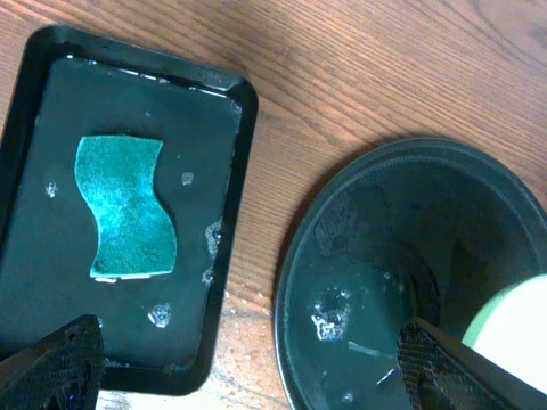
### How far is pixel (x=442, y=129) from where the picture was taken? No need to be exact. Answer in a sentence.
The camera is separated from pixel (x=442, y=129) by 43cm.

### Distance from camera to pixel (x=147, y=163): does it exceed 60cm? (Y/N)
N

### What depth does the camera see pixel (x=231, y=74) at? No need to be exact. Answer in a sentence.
From the lens, pixel (x=231, y=74) is about 32cm away.

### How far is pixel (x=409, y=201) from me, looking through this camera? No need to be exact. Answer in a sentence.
From the look of it, pixel (x=409, y=201) is 41cm from the camera.

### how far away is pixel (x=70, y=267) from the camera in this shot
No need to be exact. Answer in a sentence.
From where the picture was taken, pixel (x=70, y=267) is about 30cm away.

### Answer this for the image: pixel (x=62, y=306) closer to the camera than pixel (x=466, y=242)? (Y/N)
Y

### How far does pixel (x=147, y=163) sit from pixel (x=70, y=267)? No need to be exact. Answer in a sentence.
The estimated distance from pixel (x=147, y=163) to pixel (x=70, y=267) is 11cm.

